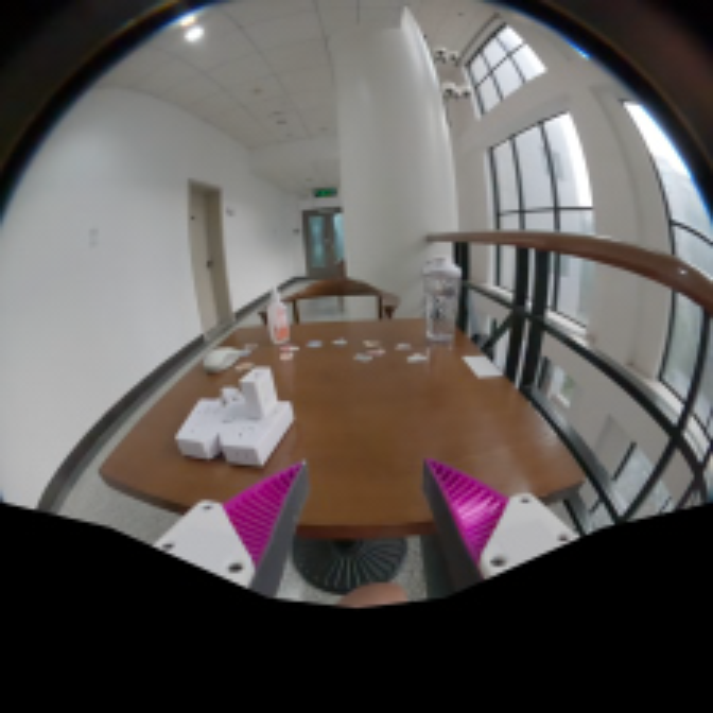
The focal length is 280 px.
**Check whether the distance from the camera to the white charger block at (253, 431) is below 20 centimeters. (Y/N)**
N

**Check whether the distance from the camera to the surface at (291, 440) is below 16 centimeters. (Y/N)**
N

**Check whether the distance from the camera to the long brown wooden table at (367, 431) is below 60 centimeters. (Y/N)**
Y

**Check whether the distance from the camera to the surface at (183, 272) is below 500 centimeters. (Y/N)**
Y

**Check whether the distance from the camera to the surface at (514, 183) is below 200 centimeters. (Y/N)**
N

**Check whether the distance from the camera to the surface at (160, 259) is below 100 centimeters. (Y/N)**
N

